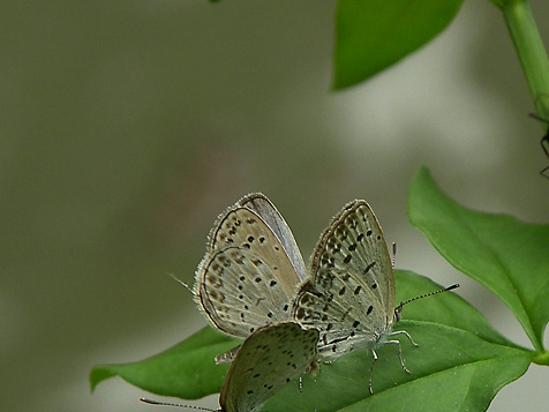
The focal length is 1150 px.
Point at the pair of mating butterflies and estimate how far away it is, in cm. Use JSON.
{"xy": [291, 300], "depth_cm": 9.7}
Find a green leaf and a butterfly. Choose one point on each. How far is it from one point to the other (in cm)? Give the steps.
Green leaf: pixel (354, 411), depth: about 8.5 cm
Butterfly: pixel (352, 287), depth: about 9.7 cm
Difference in the image plane: about 0.9 cm
Depth difference = 9.7 - 8.5 = 1.2 cm
Distance = sqrt(difference in the image plane^2 + depth difference^2) = sqrt(0.9^2 + 1.2^2) = 1.5 cm
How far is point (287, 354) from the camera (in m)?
0.088
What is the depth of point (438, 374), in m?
0.086
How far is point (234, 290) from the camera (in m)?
0.096
